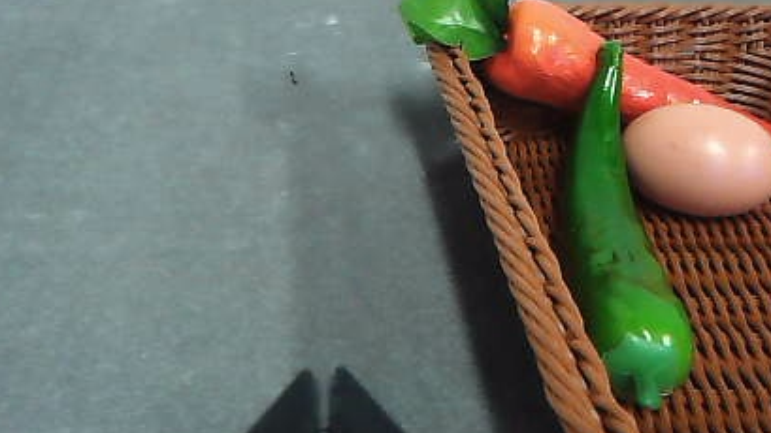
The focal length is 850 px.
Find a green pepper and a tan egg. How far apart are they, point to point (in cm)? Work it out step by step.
Green pepper: pixel (636, 317), depth ~ 24.9 cm
Tan egg: pixel (702, 159), depth ~ 32.6 cm
Offset in the image plane ~ 7.2 cm
Depth offset = 32.6 - 24.9 = 7.7 cm
Distance = sqrt(offset in the image plane**2 + depth offset**2) = sqrt(7.2**2 + 7.7**2) = 10.5 cm
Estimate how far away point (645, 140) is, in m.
0.340
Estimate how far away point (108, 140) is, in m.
0.418
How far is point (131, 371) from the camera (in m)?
0.289
